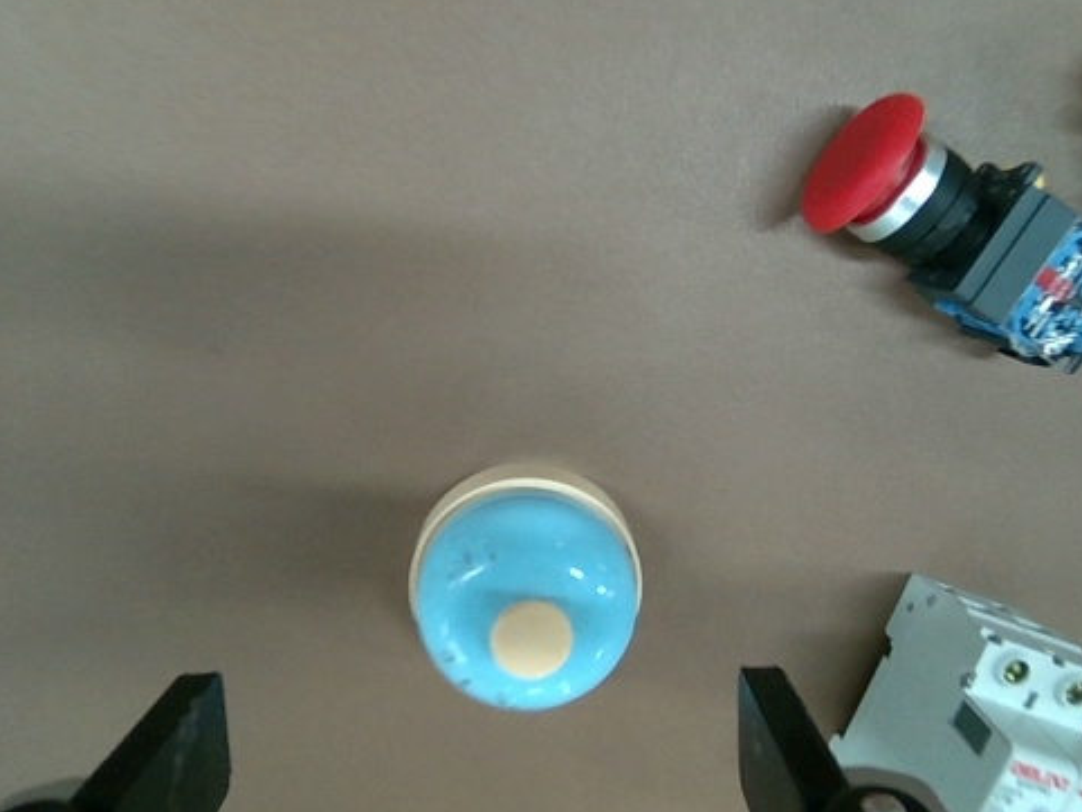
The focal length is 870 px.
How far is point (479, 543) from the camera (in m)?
0.218
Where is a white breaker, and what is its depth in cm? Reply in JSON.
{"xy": [995, 714], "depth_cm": 21.0}
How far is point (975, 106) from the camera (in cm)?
22.9
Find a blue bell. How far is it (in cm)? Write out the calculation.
Position in the image: (528, 593)
Endpoints: (525, 474), (525, 709)
Span in the image = 709 - 474 = 235 px
Real span ≈ 6.0 cm
Distance = focal length · real span / span in the image = 870 · 6.0 / 235 = 22.2 cm
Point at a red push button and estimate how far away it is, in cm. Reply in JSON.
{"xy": [961, 220], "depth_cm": 20.6}
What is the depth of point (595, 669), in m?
0.220
